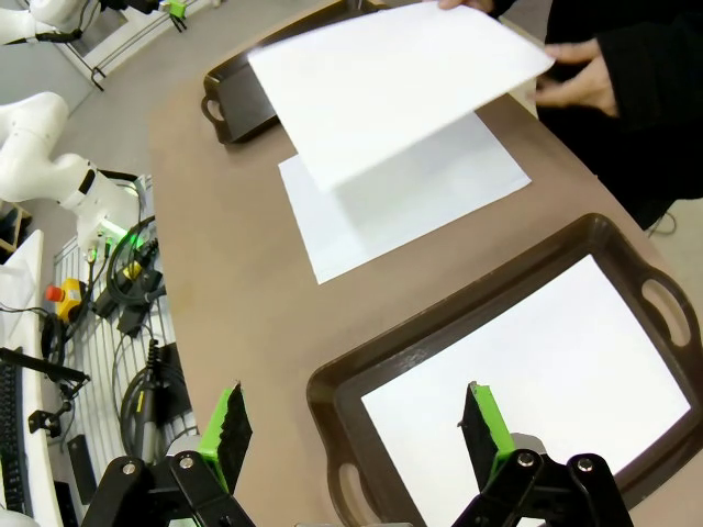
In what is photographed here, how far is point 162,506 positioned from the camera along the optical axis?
8.6cm

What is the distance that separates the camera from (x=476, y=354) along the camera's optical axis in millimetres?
392

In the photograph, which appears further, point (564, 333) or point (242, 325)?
point (242, 325)

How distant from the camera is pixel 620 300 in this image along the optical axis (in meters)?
0.36

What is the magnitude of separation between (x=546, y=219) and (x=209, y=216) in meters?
0.48

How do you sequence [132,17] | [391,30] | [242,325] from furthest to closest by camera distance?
1. [132,17]
2. [242,325]
3. [391,30]

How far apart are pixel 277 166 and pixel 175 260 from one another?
0.22 m

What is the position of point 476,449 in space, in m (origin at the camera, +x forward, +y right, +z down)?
(0.106, 0.036, 0.052)

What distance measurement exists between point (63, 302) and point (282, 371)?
69.6 cm

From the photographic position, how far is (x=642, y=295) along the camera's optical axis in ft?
1.16

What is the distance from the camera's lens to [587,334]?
0.36 metres

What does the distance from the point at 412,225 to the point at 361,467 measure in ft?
0.93

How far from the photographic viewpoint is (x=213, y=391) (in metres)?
0.47

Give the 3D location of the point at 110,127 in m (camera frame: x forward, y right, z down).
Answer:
(2.747, -2.050, -1.245)

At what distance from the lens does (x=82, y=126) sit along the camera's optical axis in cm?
304.0

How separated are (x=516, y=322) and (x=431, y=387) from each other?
113 millimetres

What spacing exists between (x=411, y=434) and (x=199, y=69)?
3.09 m

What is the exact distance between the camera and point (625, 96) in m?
0.31

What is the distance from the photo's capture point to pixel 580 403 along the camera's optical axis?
1.106ft

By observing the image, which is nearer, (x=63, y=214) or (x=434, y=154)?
(x=434, y=154)

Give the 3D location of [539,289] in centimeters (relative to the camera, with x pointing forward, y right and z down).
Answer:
(39.6, 20.1, 1.5)

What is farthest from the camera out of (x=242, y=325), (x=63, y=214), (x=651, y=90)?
(x=63, y=214)

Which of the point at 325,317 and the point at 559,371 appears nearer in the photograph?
the point at 559,371
